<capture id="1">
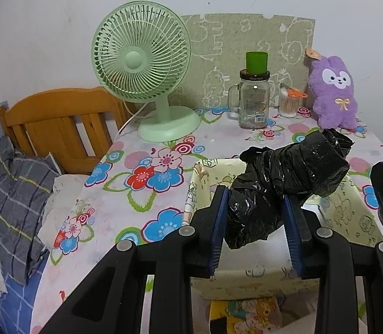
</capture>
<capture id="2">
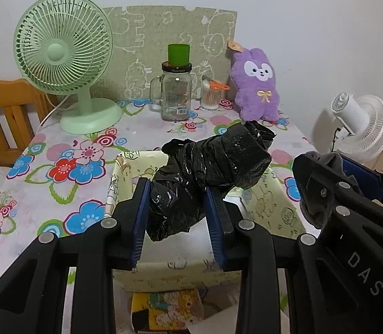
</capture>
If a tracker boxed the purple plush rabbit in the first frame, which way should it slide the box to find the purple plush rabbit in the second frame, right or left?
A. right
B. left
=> B
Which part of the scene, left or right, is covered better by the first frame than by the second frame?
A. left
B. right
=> A
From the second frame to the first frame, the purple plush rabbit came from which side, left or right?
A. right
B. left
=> B
